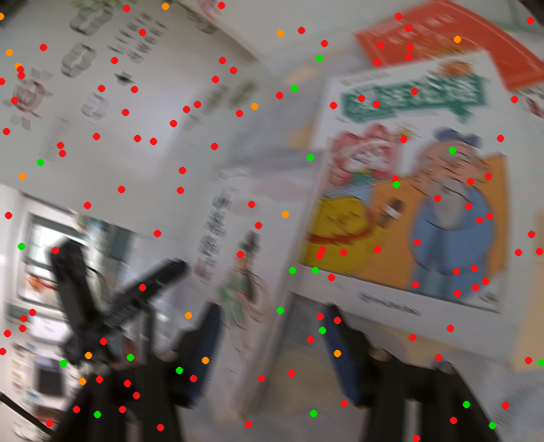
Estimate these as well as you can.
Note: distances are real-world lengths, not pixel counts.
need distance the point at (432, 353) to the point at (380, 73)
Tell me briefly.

Just about 22.1 centimeters.

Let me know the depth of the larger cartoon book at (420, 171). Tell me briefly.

Estimated at 11.9 centimeters.

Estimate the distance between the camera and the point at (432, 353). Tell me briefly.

Roughly 9.1 centimeters from the viewpoint.

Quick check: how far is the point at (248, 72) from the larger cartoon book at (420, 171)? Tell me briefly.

They're about 43.5 centimeters apart.

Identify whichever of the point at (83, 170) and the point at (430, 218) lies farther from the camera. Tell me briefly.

The point at (83, 170) is the farther one.

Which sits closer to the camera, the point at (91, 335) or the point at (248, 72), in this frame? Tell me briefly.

The point at (91, 335), by the look of it.

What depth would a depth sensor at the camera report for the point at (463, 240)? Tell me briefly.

About 8.9 centimeters.

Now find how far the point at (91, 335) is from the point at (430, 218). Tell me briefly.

About 28.4 centimeters apart.

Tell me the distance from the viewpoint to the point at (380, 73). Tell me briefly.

16.5 centimeters, roughly.

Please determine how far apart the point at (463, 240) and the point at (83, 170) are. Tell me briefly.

Approximately 147.5 centimeters.

